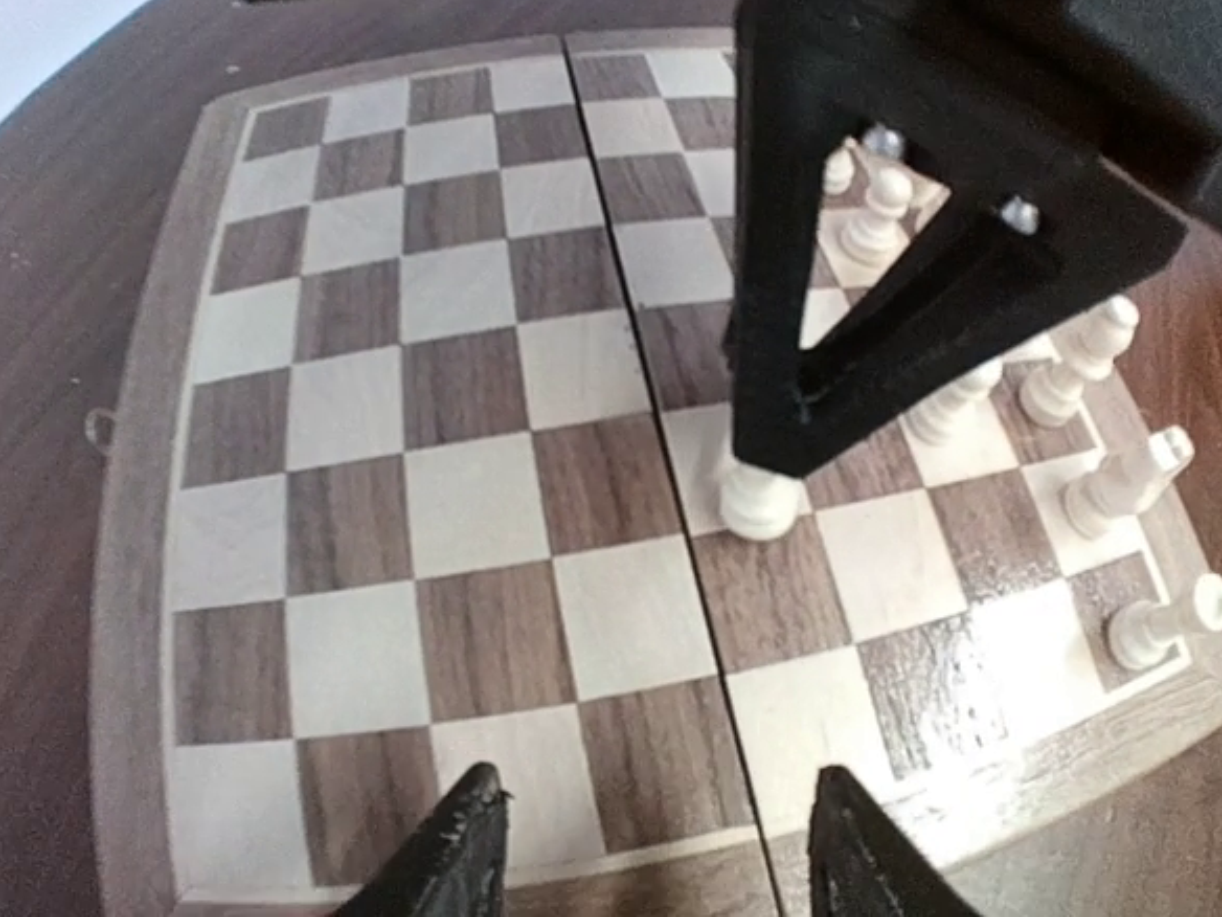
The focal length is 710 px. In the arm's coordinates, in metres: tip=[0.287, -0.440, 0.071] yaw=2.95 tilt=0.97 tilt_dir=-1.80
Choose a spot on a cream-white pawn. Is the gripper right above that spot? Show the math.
Cream-white pawn: pixel (1091, 340)
Going straight down, the gripper lands at: (650, 805)
Offset right in the image: about 0.102 m
Offset up in the image: about 0.093 m
Image right, in the arm's axes = (cos(yaw), sin(yaw)) = (cos(2.95), sin(2.95)) = (-0.982, 0.190)
Image up, in the arm's axes = (-sin(yaw), cos(yaw)) = (-0.190, -0.982)
Move = offset right * image right + offset up * image up = 0.102 * (-0.982, 0.190) + 0.093 * (-0.190, -0.982) = (-0.118, -0.072) m
Target = tip + move = (0.287, -0.440) + (-0.118, -0.072) = (0.169, -0.512) m
Distance to move = sqrt((-0.118)^2 + (-0.072)^2) = 0.138 m
Lined up (within 0.02 m)? 0.138 >= 0.02, so no
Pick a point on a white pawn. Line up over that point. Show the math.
White pawn: pixel (1143, 629)
Going straight down, the gripper lands at: (650, 805)
Offset right in the image: about 0.114 m
Offset up in the image: about 0.028 m
Image right, in the arm's axes = (cos(yaw), sin(yaw)) = (cos(2.95), sin(2.95)) = (-0.982, 0.190)
Image up, in the arm's axes = (-sin(yaw), cos(yaw)) = (-0.190, -0.982)
Move = offset right * image right + offset up * image up = 0.114 * (-0.982, 0.190) + 0.028 * (-0.190, -0.982) = (-0.117, -0.006) m
Target = tip + move = (0.287, -0.440) + (-0.117, -0.006) = (0.170, -0.446) m
Distance to move = sqrt((-0.117)^2 + (-0.006)^2) = 0.117 m
Already lined up (within 0.02 m)? 0.117 >= 0.02, so no
